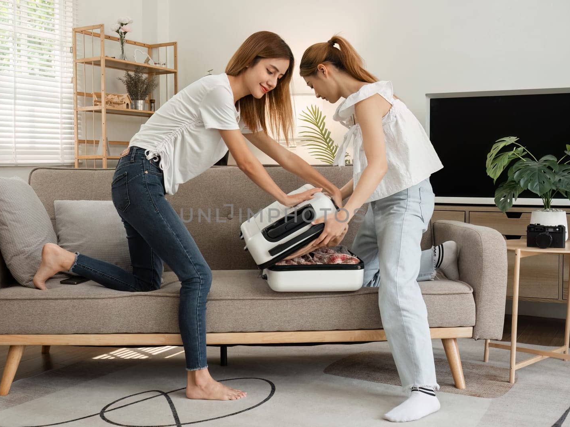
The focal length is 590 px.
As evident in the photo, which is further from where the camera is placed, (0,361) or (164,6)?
(164,6)

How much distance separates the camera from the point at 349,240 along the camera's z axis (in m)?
2.57

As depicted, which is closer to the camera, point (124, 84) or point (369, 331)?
point (369, 331)

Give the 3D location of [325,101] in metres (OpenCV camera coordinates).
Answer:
(0.29, -0.79, 4.23)

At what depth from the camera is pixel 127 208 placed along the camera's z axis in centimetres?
198

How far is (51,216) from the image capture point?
2.52m

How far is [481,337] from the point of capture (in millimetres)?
2095

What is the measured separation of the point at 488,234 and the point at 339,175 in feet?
2.29

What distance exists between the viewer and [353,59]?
2.11 m

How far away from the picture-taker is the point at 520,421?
6.10 feet

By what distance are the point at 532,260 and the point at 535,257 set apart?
0.02 m

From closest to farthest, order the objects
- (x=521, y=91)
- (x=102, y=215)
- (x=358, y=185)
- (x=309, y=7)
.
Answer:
(x=358, y=185)
(x=102, y=215)
(x=521, y=91)
(x=309, y=7)

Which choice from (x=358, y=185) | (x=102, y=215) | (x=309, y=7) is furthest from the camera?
(x=309, y=7)

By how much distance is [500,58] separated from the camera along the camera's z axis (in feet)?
12.0

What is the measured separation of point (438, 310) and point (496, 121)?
197cm

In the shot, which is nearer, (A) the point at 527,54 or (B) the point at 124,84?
(A) the point at 527,54

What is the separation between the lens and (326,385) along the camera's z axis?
7.28 feet

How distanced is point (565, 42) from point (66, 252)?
3015 mm

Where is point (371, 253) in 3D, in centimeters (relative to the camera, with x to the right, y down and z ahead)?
(33, 16, 232)

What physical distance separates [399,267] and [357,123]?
1.83 feet

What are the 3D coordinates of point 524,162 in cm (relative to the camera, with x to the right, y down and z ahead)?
(102, -22, 255)

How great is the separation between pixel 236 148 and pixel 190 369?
76 cm

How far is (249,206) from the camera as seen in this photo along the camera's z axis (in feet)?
8.42
